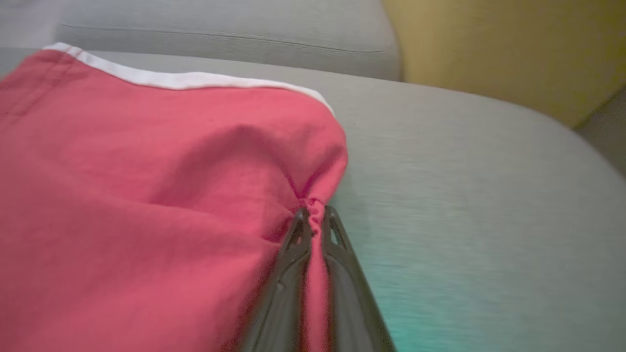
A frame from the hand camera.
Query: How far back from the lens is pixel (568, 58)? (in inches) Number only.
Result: 11.4
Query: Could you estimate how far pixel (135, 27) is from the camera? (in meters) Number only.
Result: 0.343
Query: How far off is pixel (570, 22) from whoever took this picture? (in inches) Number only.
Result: 10.2
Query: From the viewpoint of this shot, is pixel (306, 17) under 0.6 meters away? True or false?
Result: True.
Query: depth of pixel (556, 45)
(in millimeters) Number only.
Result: 281
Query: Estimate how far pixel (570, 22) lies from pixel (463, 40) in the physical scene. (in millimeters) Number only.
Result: 116
